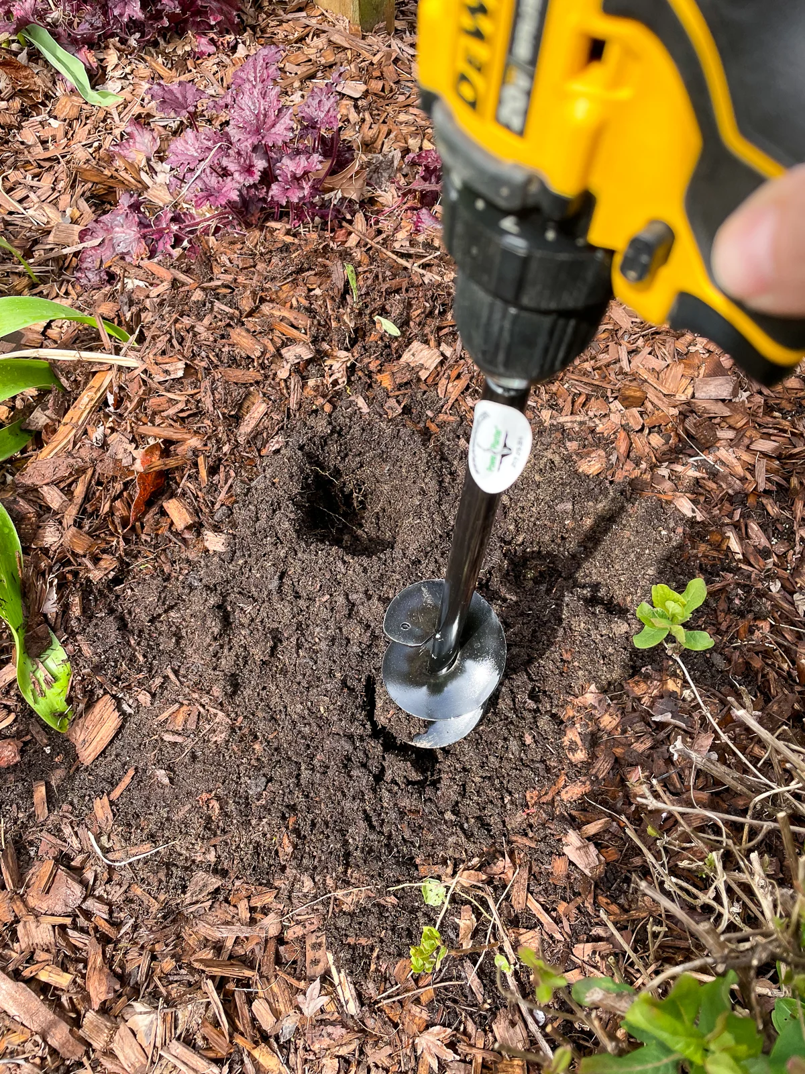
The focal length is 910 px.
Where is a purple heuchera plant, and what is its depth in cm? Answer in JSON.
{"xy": [227, 164], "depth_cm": 73.4}
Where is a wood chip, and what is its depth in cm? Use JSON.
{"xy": [78, 415], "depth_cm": 69.1}
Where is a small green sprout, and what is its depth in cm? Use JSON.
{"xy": [672, 617], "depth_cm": 55.4}
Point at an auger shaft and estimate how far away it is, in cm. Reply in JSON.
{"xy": [467, 547], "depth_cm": 46.7}
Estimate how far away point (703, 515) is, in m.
0.645
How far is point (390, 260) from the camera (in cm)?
74.7
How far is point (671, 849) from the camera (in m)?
0.537
